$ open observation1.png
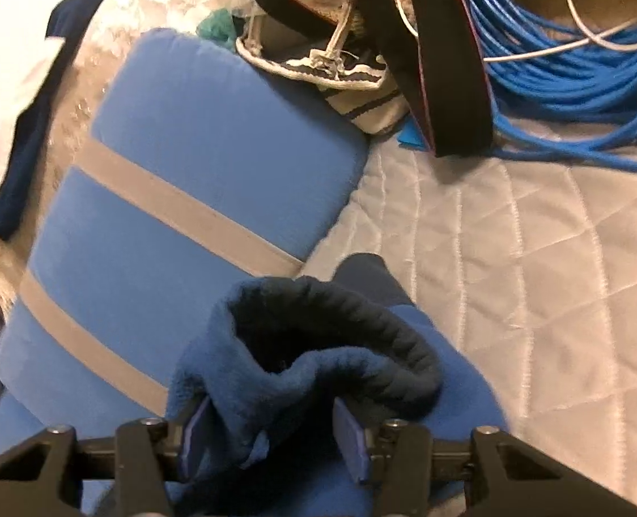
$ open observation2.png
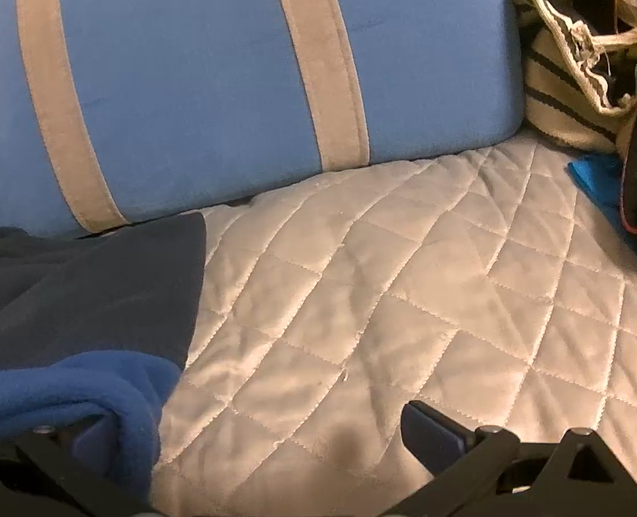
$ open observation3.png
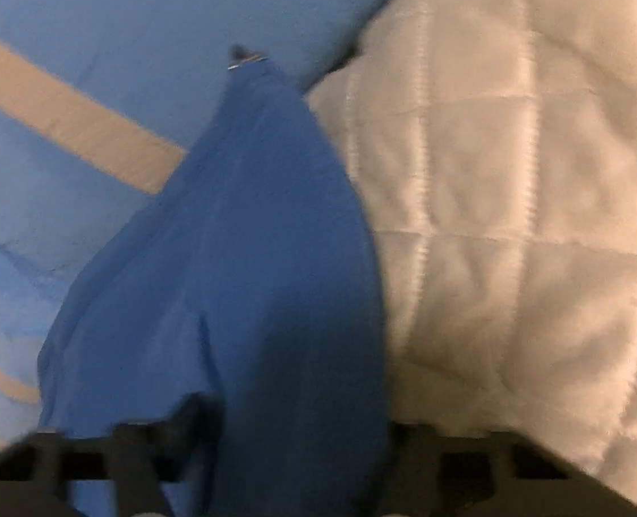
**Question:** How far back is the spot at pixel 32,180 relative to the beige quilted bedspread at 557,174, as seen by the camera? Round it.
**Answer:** ~5 in

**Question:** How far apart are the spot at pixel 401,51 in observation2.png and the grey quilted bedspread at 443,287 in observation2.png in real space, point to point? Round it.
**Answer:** ~7 in

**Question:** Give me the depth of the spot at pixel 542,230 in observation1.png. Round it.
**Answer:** ~8 in

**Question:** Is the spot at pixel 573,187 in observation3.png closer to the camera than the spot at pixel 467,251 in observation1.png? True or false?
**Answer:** true

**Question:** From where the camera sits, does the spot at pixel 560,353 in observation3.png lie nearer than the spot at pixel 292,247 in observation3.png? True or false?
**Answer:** true

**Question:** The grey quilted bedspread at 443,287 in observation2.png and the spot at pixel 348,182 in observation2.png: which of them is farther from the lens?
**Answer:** the spot at pixel 348,182 in observation2.png

